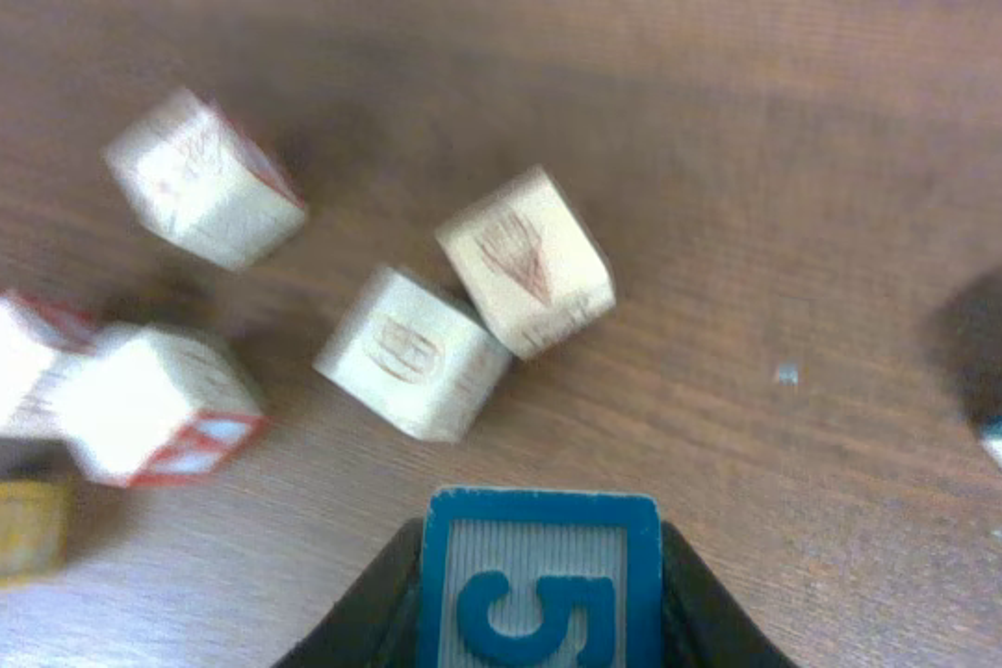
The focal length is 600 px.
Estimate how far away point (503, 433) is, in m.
0.166
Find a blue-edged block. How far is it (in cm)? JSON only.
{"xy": [539, 557], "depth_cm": 7.7}
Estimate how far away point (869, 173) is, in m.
0.164
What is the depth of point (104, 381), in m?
0.154
